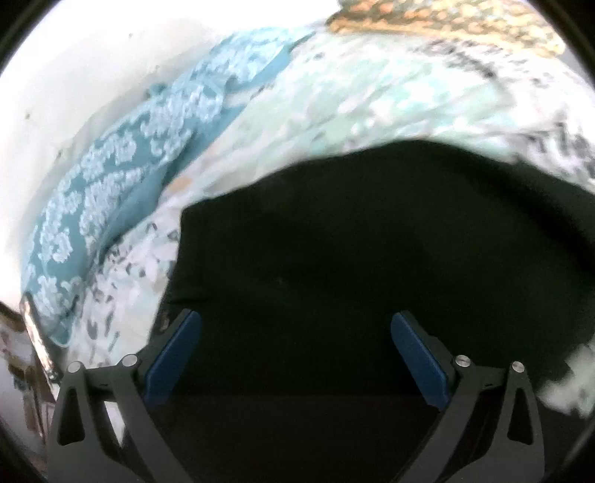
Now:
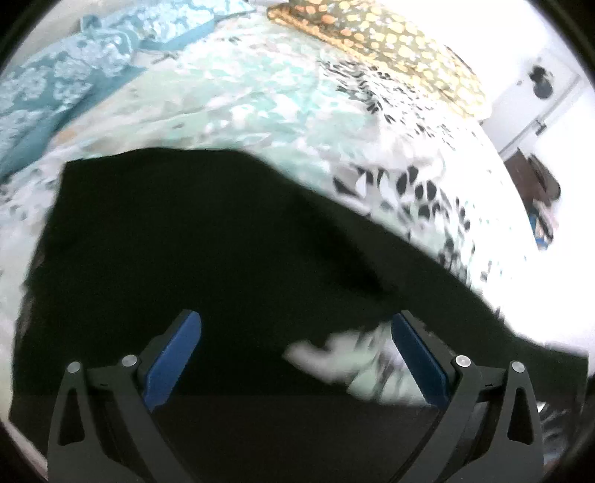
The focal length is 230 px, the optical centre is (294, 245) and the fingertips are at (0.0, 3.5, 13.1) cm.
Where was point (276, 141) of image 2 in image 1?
[437, 126]
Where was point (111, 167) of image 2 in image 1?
[246, 198]
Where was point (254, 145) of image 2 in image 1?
[419, 134]
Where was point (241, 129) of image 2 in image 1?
[391, 124]
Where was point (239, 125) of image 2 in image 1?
[387, 120]
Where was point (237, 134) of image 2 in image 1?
[392, 129]
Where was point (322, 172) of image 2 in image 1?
[500, 147]
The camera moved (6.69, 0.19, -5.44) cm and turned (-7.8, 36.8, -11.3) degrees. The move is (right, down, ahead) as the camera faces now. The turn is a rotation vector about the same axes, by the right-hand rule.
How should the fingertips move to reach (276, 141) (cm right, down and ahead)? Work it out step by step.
Match in image 1: (437, 126)
Lens distortion: too large to triangulate
Estimated depth ≈ 29.5 cm
Right of the camera ≈ -2.5 cm
Down from the camera ≈ -14.4 cm
From the fingertips = (right, down, depth) - fingertips = (-2.5, -14.4, 29.5) - (0.0, 3.5, 13.1) = (-2.5, -17.9, 16.4) cm
Between the fingers? no
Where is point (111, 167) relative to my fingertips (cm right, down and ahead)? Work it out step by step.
Match in image 1: (246, 198)
Lens distortion: too large to triangulate
Estimated depth ≈ 19.0 cm
Right of the camera ≈ -21.1 cm
Down from the camera ≈ -9.0 cm
From the fingertips = (right, down, depth) - fingertips = (-21.1, -9.0, 19.0) - (0.0, 3.5, 13.1) = (-21.1, -12.5, 5.9) cm
Between the fingers? no
